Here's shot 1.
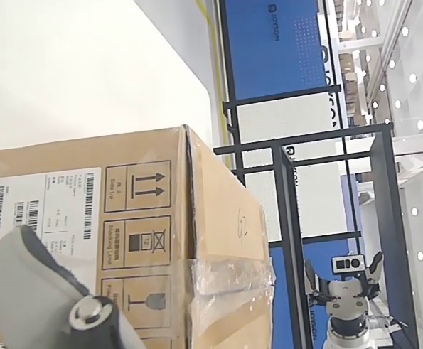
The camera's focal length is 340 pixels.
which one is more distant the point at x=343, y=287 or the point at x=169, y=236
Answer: Comparing the point at x=343, y=287 with the point at x=169, y=236, the object at greater depth is the point at x=343, y=287.
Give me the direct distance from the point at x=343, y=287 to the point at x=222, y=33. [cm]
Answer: Measured point to point, the point at x=343, y=287 and the point at x=222, y=33 are 355.1 cm apart.
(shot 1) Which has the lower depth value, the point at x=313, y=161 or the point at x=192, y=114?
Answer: Checking the point at x=313, y=161 against the point at x=192, y=114, the one with less depth is the point at x=192, y=114.
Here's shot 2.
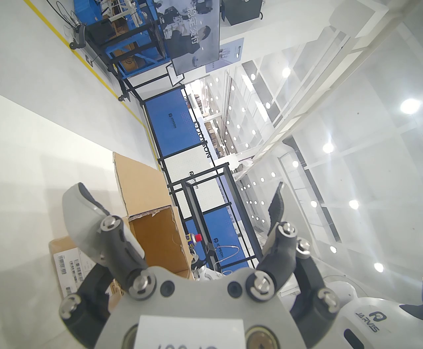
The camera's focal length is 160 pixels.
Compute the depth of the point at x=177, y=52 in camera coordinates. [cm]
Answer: From where the picture was taken, the point at x=177, y=52 is about 231.8 cm away.
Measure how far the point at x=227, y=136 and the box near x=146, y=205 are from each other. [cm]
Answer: Going straight from the point at x=227, y=136 to the box near x=146, y=205 covers 557.4 cm.
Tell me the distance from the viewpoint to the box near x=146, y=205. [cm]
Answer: As far as I can tell, the box near x=146, y=205 is 35.0 cm from the camera.
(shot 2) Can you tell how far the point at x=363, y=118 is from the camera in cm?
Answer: The picture puts the point at x=363, y=118 at a depth of 399.9 cm.
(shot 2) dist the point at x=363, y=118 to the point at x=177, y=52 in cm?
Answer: The point at x=177, y=52 lies at a distance from the point at x=363, y=118 of about 504.2 cm.
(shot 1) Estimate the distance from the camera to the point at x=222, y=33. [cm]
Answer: The estimated depth of the point at x=222, y=33 from the camera is 368.4 cm.
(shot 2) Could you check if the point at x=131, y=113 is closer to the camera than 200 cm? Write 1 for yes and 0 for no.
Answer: 0
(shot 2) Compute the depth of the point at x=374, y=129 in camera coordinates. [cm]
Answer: The distance from the camera to the point at x=374, y=129 is 392.2 cm.
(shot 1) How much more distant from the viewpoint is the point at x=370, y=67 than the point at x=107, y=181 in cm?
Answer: The depth offset of the point at x=370, y=67 relative to the point at x=107, y=181 is 453.9 cm.
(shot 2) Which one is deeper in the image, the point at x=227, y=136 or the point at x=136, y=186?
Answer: Of the two, the point at x=136, y=186 and the point at x=227, y=136, the farther is the point at x=227, y=136.
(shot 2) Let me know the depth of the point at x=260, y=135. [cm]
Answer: The camera depth at the point at x=260, y=135 is 553.9 cm.
